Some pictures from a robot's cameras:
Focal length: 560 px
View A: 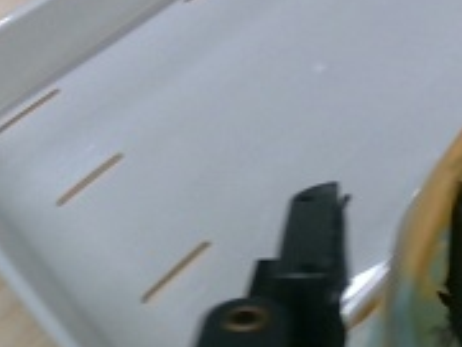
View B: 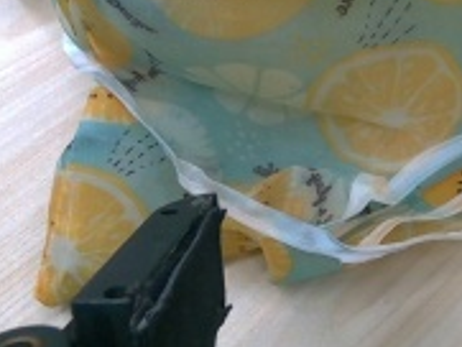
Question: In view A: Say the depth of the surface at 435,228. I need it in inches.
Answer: 3.7 in

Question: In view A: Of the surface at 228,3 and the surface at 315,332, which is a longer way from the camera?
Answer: the surface at 228,3

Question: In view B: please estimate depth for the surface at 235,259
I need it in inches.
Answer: 7.3 in

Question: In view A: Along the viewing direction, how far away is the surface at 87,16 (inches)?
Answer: 11.5 in

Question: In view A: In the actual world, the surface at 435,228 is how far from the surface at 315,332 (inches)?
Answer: 1.3 in

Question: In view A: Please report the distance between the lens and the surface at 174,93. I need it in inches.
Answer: 11.2 in

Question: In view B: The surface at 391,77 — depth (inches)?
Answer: 5.8 in

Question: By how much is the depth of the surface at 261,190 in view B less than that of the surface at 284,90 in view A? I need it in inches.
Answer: 4.2 in

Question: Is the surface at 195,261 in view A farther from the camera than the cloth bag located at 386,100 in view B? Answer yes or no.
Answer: yes

